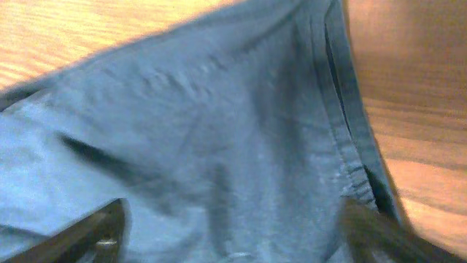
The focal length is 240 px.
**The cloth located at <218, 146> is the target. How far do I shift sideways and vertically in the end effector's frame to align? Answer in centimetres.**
Move 1.2cm to the left and 2.9cm down.

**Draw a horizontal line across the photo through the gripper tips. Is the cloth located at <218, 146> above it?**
Yes.

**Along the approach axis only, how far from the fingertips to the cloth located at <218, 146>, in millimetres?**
I'd say 113mm.

